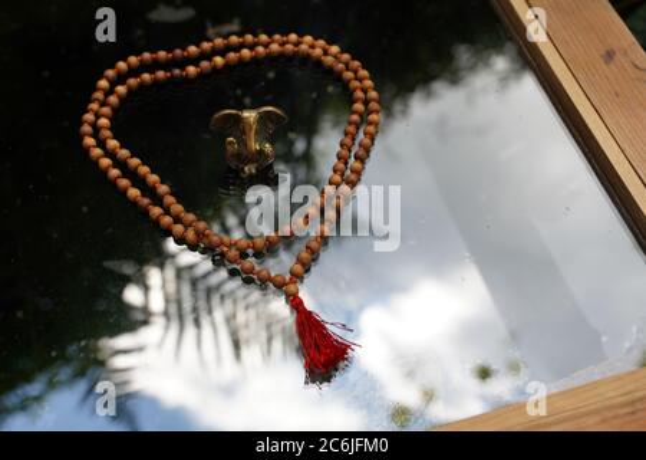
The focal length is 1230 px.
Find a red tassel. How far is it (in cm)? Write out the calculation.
Location: (319, 342)
Endpoints: (297, 296), (333, 374)
Span in pixels = sqrt((333 - 297)^2 + (374 - 296)^2) = 86 px
Physical span ≈ 4.8 cm
Depth = focal length * physical span / span in pixels = 1230 * 4.8 / 86 = 68.7 cm
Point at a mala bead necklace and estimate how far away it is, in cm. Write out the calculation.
Location: (197, 229)
Endpoints: (148, 53), (355, 344)
Span in pixels = sqrt((355 - 148)^2 + (344 - 53)^2) = 357 px
Physical span ≈ 22.9 cm
Depth = focal length * physical span / span in pixels = 1230 * 22.9 / 357 = 78.9 cm
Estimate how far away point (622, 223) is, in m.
0.749
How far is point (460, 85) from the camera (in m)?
0.843
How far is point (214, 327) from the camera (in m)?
0.718
